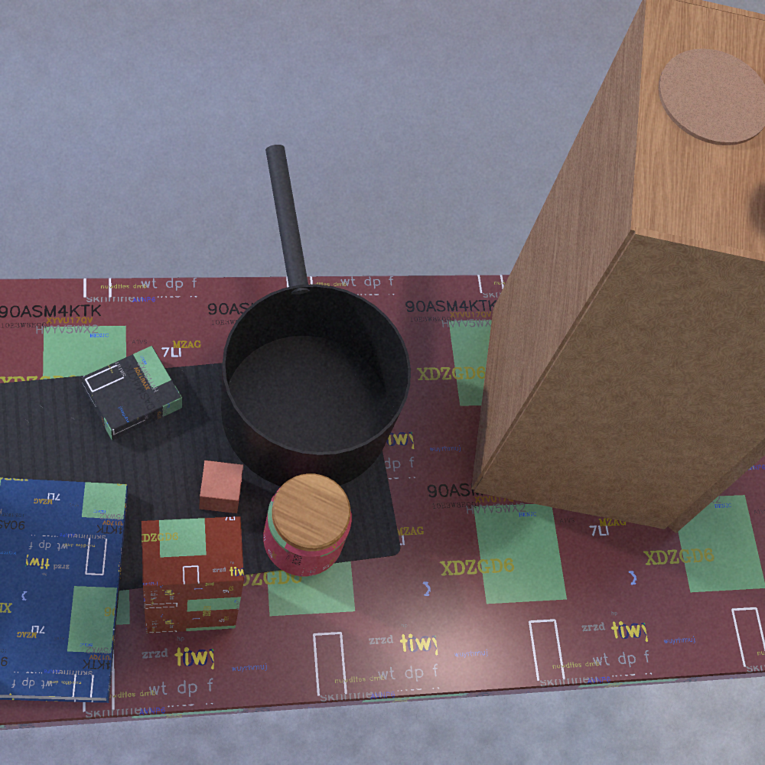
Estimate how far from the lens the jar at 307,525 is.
1.27 m.
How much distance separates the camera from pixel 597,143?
1.11 m.
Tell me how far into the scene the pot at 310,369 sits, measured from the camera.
1.45 m.
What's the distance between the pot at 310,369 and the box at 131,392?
0.21 m.
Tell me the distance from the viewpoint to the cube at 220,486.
1.33 m.
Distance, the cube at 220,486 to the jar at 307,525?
0.12 m.
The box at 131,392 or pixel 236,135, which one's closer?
The box at 131,392.
